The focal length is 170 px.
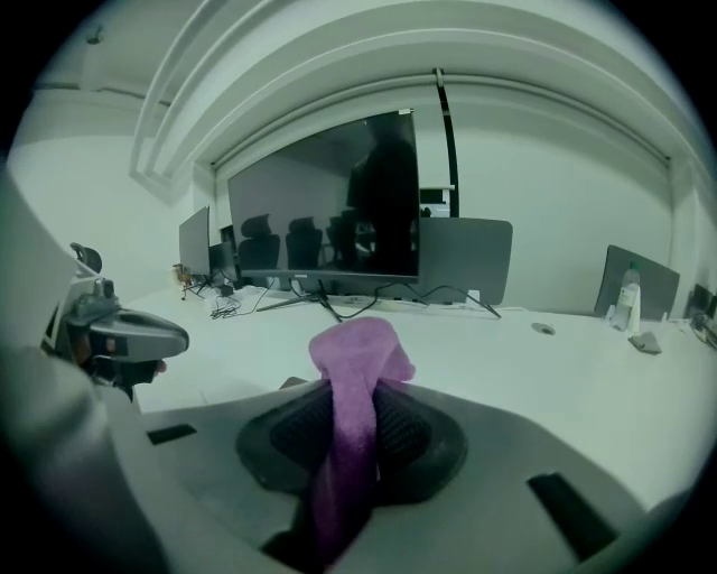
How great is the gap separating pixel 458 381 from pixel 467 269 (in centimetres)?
31.5

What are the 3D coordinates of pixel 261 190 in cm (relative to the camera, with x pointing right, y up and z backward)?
(-27.8, 29.7, -40.5)

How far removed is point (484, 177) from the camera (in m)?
0.514

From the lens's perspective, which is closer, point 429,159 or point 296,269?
point 296,269

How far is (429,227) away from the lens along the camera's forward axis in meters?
0.414

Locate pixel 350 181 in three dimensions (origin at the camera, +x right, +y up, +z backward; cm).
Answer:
(-1.7, 23.4, -31.6)

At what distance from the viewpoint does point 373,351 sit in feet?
0.330

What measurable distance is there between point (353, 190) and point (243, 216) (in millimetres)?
393

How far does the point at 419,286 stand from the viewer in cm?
48.0

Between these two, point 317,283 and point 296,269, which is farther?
point 317,283

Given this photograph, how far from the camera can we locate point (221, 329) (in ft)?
1.287

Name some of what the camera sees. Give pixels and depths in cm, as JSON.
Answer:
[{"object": "cloth", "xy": [356, 369], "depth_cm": 9.0}]

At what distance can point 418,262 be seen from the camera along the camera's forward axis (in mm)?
327

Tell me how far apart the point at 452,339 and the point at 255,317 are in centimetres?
51.7

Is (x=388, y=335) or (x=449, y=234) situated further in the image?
(x=449, y=234)

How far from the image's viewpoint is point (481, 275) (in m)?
0.401

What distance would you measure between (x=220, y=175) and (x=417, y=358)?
177.9 centimetres

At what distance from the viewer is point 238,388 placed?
0.211 meters
